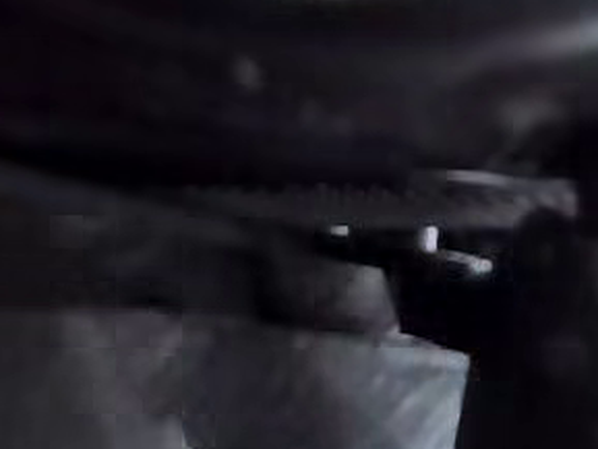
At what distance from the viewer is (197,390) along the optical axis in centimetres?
8.8

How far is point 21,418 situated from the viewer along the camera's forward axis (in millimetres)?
80

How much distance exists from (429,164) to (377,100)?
0.40 inches

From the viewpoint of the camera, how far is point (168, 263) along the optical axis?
0.281 ft

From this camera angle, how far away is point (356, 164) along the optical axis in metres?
0.063

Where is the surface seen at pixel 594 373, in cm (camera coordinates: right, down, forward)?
(2.6, 1.3, 5.1)

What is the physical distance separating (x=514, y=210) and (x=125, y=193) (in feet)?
0.151

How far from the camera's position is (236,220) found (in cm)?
8.3

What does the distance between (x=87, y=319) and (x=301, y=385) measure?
3.2 cm

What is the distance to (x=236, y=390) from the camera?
0.293 feet

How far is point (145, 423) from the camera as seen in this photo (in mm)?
85

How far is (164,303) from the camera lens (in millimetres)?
87

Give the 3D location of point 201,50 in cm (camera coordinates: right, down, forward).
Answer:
(-0.8, -1.4, 5.5)

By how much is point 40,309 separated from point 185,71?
0.133ft

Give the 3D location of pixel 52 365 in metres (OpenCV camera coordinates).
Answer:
(-0.032, 0.019, 0.081)

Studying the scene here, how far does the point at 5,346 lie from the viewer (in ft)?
0.260

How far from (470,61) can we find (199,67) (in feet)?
0.073
